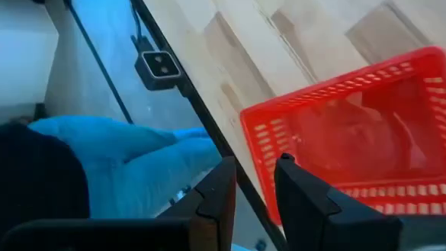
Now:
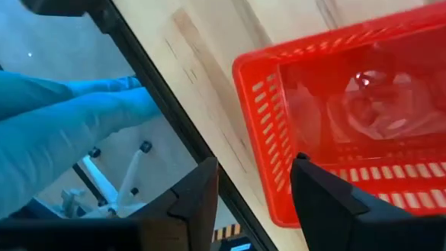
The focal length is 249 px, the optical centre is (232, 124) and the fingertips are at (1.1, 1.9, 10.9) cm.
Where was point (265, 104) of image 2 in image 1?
[266, 139]
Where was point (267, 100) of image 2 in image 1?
[267, 136]
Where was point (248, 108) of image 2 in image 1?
[249, 140]
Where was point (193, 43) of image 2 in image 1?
[233, 103]
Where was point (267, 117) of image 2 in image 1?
[268, 147]
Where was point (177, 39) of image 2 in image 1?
[224, 100]
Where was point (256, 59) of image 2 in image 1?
[255, 110]
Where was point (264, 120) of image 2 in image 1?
[265, 149]
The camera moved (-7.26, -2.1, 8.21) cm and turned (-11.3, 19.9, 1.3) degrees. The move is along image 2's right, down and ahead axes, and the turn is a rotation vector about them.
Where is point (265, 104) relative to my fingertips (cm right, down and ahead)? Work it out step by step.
Same point in image 1: (266, 139)
Lens distortion: small
Without the rotation = (266, 139) rotated by (11.3, -19.9, -1.3) degrees = (178, 89)
Shift in x = 178 − 265 = -87 px
Pixels from centre = 178 − 232 = -54 px
Depth = (focal length × move right − pixels from centre × move ahead) ÷ shift = (249 × (-7.26) − (-54) × 8.21) ÷ (-87) = (-1807.74 − (-443.34)) ÷ (-87) = -1364.4 ÷ (-87) = 15.7 cm
Right of the camera = (x − centre x) × depth ÷ focal length = (265 − 232) × 15.7 ÷ 249 = 2.1 cm
Down from the camera = (y − centre y) × depth ÷ focal length = (104 − 124) × 15.7 ÷ 249 = -1.3 cm
Offset = (right, down, depth) − fingertips = (2.1, -1.3, 15.7) − (1.1, 1.9, 10.9) = (1.0, -3.2, 4.8) cm
Would the fingertips close on that exact spot? no
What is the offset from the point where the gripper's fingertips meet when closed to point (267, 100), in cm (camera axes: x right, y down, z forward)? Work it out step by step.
Same point in image 1: (267, 136)
Lens distortion: small
Without the rotation = (267, 136) rotated by (11.3, -19.9, -1.3) degrees = (179, 86)
Shift in x = 179 − 267 = -88 px
Pixels from centre = 179 − 232 = -53 px
Depth = (focal length × move right − pixels from centre × move ahead) ÷ shift = (249 × (-7.26) − (-53) × 8.21) ÷ (-88) = (-1807.74 − (-435.13)) ÷ (-88) = -1372.61 ÷ (-88) = 15.6 cm
Right of the camera = (x − centre x) × depth ÷ focal length = (267 − 232) × 15.6 ÷ 249 = 2.2 cm
Down from the camera = (y − centre y) × depth ÷ focal length = (100 − 124) × 15.6 ÷ 249 = -1.5 cm
Offset = (right, down, depth) − fingertips = (2.2, -1.5, 15.6) − (1.1, 1.9, 10.9) = (1.1, -3.4, 4.7) cm
Would the fingertips close on that exact spot? no
